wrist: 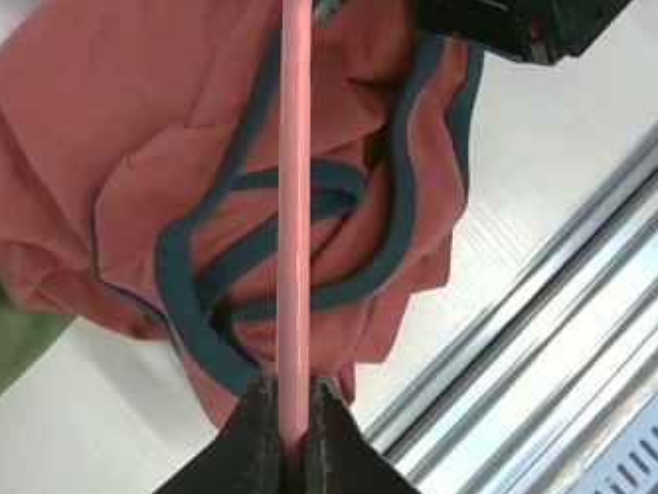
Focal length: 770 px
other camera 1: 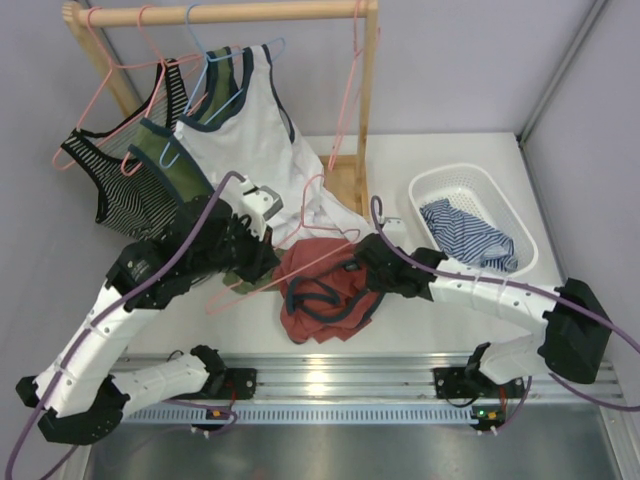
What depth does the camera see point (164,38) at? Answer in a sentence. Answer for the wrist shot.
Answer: The camera sees point (164,38) at a depth of 358 mm.
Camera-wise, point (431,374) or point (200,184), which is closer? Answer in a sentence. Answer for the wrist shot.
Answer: Weighing point (431,374) against point (200,184) for camera distance, the nearer is point (200,184).
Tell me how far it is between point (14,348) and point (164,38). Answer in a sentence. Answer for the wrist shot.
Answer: The distance separating point (14,348) and point (164,38) is roughly 185 mm.
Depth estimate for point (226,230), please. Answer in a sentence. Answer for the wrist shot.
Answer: The distance from the camera to point (226,230) is 381 mm.
